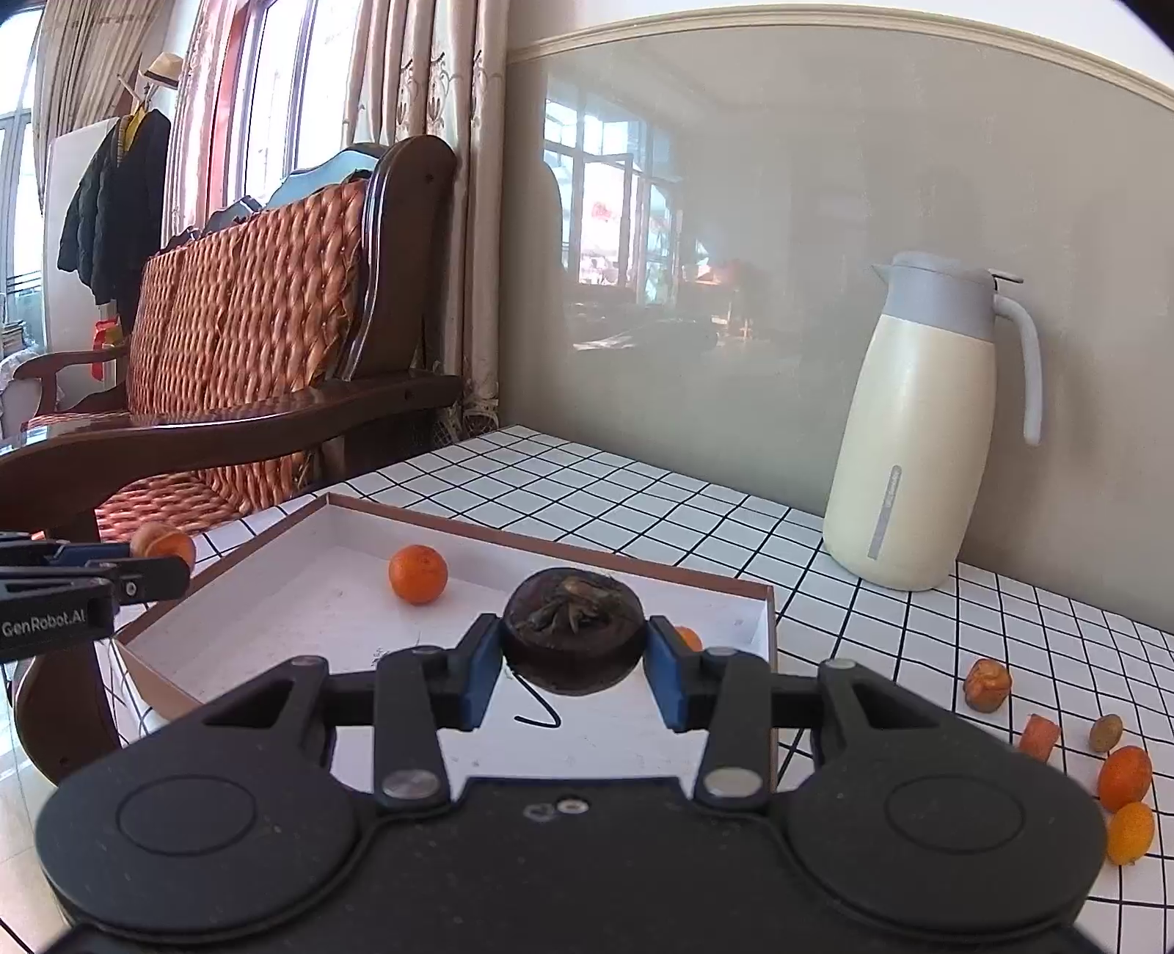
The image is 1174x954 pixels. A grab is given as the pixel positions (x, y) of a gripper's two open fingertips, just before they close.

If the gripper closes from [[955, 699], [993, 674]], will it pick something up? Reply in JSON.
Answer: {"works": true}

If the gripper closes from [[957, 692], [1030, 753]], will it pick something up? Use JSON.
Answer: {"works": false, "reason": "slips"}

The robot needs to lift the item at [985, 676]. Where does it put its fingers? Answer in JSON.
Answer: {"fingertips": [[946, 659], [1022, 726]]}

